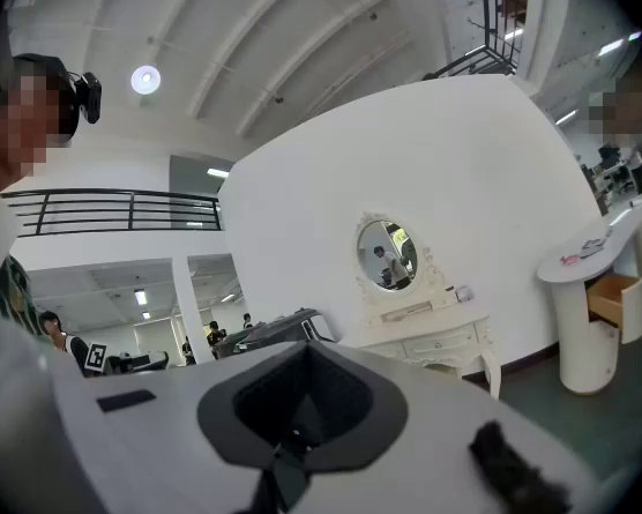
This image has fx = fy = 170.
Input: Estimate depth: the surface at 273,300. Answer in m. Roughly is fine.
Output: ~2.2 metres.
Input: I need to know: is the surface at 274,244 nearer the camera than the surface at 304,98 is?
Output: Yes.
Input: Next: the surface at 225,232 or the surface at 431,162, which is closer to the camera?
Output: The surface at 431,162.
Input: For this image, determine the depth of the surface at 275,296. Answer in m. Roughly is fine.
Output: ~2.1 metres.
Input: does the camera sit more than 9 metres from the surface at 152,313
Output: No.
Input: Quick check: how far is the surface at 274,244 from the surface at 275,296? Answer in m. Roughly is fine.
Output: ~0.7 metres.
